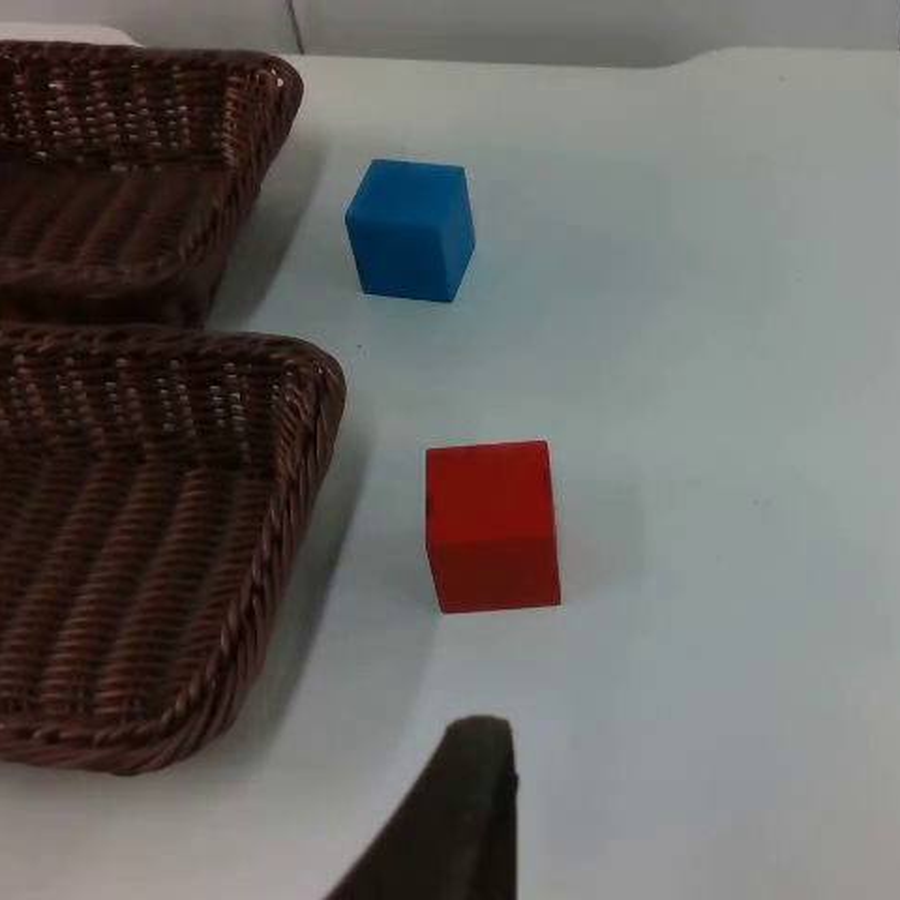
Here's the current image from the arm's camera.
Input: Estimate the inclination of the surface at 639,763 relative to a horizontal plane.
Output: Roughly 0 degrees
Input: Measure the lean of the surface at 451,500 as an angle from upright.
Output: Roughly 89 degrees
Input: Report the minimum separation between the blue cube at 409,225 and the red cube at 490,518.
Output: Roughly 14.4cm
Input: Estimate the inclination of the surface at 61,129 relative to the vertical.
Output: Roughly 19 degrees
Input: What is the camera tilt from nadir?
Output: Roughly 43 degrees
